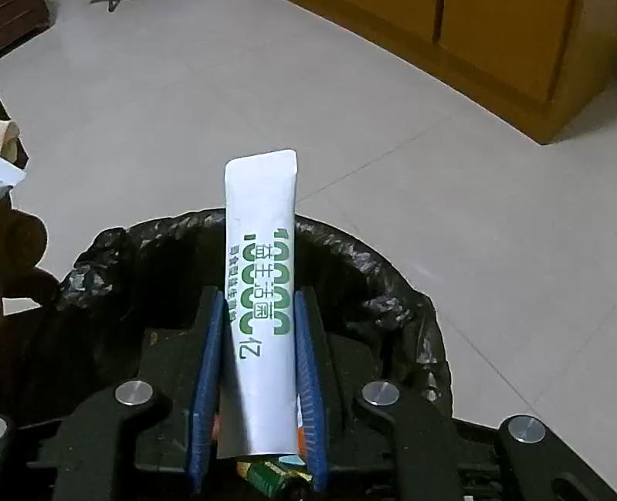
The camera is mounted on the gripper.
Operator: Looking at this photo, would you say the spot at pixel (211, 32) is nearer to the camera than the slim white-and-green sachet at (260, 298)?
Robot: no
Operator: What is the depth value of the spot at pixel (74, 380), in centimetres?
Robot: 27 centimetres
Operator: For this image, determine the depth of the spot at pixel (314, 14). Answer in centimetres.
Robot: 143 centimetres
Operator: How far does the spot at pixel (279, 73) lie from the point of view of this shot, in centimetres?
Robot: 123 centimetres
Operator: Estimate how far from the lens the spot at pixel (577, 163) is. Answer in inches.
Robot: 38 inches
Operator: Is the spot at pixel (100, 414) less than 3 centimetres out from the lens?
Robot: no
